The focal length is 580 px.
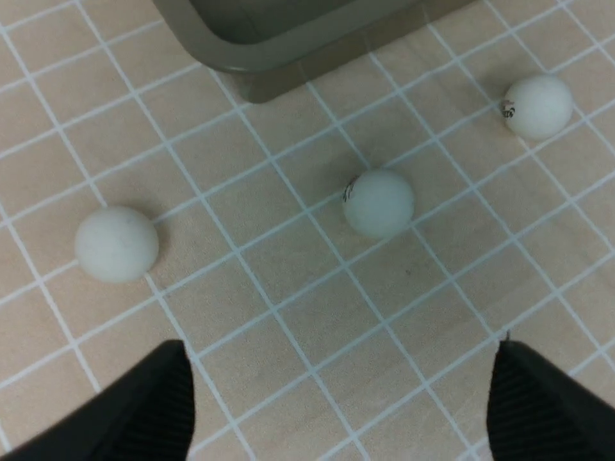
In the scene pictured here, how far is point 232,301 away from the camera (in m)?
0.315

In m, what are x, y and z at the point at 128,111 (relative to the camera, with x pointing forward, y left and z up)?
(0.351, 0.106, 0.071)

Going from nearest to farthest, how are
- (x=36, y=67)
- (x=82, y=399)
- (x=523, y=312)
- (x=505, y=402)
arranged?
(x=505, y=402) < (x=82, y=399) < (x=523, y=312) < (x=36, y=67)

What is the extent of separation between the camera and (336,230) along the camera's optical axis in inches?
13.15

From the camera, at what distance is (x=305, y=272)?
32.4cm

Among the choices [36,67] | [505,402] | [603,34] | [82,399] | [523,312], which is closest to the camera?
[505,402]

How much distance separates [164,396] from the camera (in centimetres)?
9.8

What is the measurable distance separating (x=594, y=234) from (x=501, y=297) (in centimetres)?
7.4

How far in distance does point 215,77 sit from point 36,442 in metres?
0.312

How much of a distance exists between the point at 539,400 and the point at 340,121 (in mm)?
282

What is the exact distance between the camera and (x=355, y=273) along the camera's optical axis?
326mm

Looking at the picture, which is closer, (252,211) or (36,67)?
(252,211)

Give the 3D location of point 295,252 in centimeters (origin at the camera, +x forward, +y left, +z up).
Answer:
(32.8, 0.7, -1.3)

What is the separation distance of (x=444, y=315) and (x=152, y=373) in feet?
0.809

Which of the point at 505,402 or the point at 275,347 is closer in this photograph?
the point at 505,402

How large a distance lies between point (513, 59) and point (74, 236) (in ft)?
0.972

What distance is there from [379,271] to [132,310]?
0.446ft

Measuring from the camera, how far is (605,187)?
1.167ft

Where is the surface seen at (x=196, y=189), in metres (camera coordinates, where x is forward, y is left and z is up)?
(0.337, 0.064, 0.024)

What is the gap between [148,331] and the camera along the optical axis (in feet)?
1.007

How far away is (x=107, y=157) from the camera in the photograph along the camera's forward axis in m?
0.340

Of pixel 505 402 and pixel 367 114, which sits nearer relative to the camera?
pixel 505 402

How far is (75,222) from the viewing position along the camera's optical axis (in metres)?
0.325
